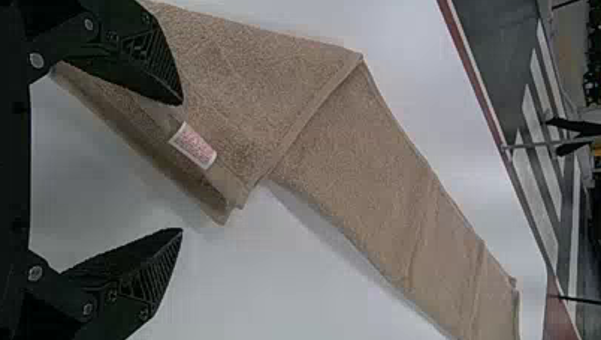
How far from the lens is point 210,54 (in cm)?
22.8

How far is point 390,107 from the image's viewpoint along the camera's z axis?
0.390 metres

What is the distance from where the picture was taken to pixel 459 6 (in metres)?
2.801

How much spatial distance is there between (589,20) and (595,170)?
3941 millimetres

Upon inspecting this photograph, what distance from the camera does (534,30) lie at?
15.707 ft

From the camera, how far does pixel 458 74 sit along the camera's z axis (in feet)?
1.783

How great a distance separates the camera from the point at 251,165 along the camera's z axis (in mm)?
239

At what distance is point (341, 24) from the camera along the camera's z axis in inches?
13.39

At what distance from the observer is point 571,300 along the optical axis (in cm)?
452.1

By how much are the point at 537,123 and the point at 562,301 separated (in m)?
2.552

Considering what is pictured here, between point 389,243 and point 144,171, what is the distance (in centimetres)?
26.0

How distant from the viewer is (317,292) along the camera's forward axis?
0.940 feet

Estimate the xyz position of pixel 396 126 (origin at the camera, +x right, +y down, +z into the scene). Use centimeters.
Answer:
(11.4, -5.1, 38.0)

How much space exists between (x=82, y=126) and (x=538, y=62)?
608.6cm

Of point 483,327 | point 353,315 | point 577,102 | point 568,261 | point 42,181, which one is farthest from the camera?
point 577,102

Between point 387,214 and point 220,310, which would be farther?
point 387,214

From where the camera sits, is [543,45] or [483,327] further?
[543,45]

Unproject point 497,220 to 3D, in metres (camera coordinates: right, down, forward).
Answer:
(0.376, 0.097, 0.614)

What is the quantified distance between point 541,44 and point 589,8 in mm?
4929

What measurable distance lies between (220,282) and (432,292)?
300mm

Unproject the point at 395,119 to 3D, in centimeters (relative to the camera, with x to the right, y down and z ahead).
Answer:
(11.1, -6.0, 37.8)

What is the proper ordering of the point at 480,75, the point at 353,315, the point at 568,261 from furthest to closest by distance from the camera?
the point at 568,261 → the point at 480,75 → the point at 353,315

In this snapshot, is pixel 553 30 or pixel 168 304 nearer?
pixel 168 304
